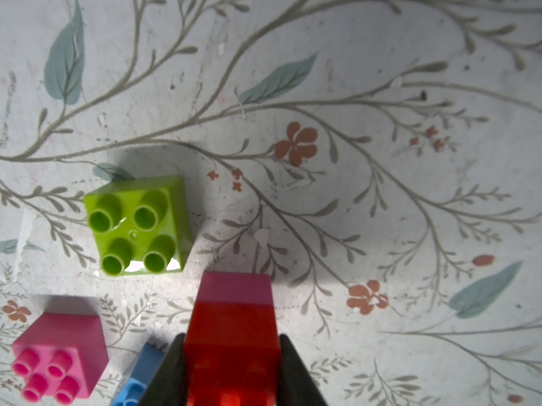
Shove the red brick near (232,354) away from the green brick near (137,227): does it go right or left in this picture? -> right
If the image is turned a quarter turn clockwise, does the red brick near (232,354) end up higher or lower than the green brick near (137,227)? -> lower
